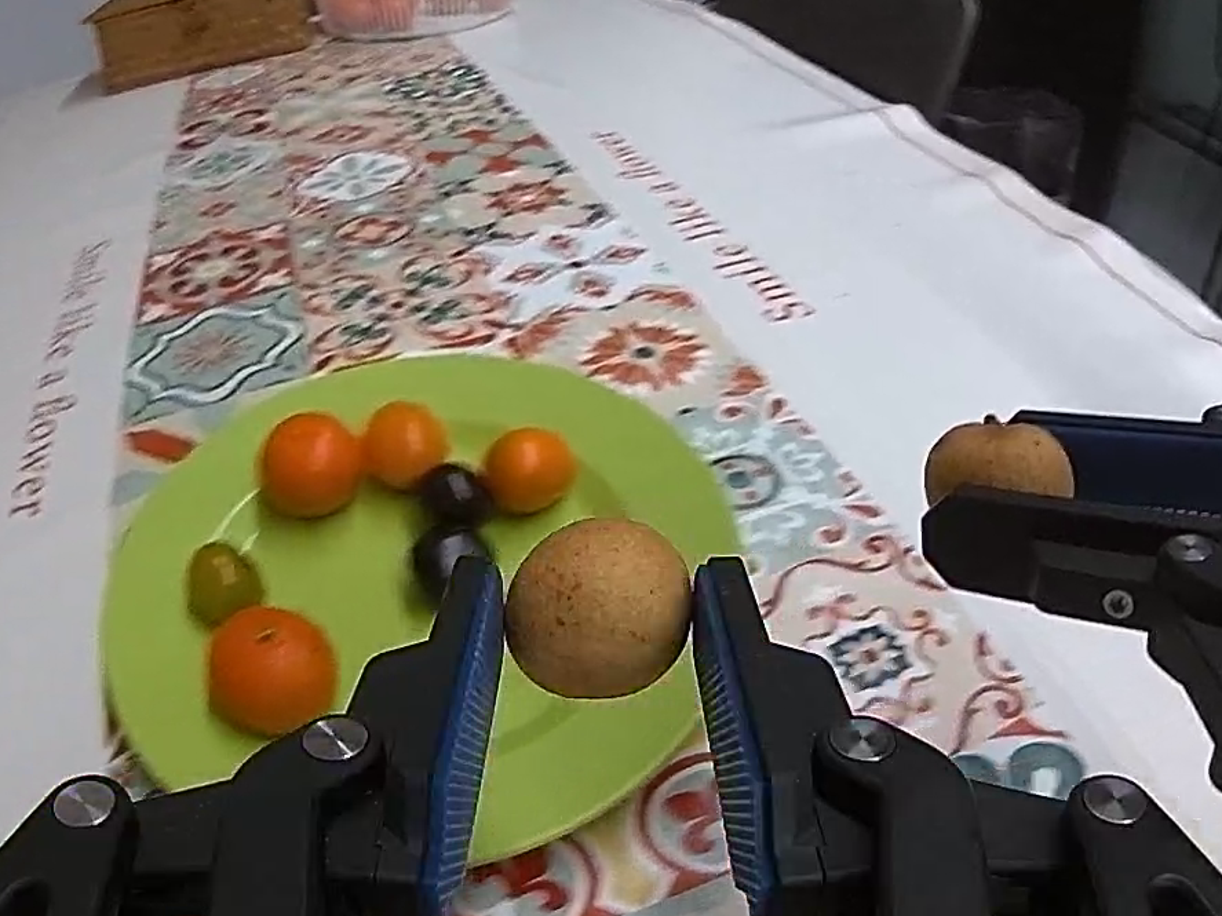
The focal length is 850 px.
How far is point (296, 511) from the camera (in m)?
0.29
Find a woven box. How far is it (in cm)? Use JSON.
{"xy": [228, 17], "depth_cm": 83.4}
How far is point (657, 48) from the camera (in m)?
0.81
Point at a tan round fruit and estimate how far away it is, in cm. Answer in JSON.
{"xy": [602, 595], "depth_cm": 11.6}
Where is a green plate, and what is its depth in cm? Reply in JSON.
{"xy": [564, 763], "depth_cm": 21.4}
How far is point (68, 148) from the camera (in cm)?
69.8
